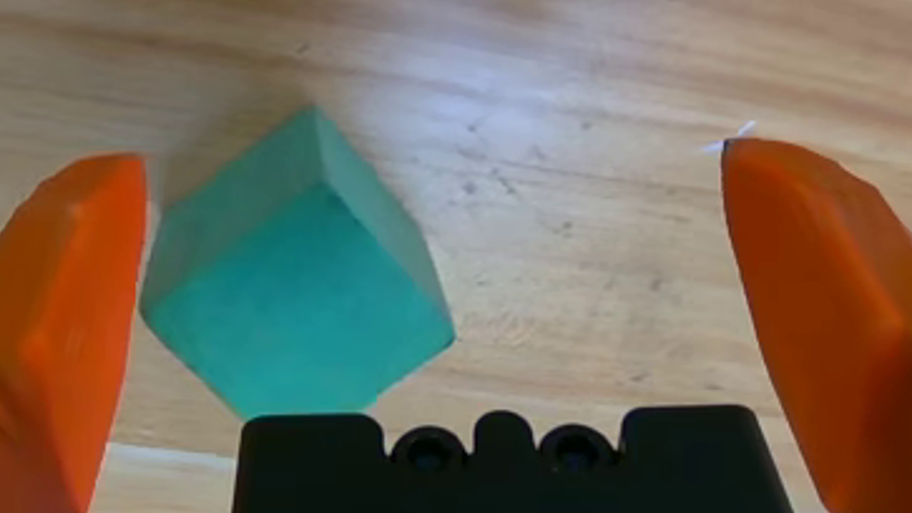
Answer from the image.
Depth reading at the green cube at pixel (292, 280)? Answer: 16.8 cm.
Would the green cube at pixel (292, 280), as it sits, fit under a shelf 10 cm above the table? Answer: Yes.
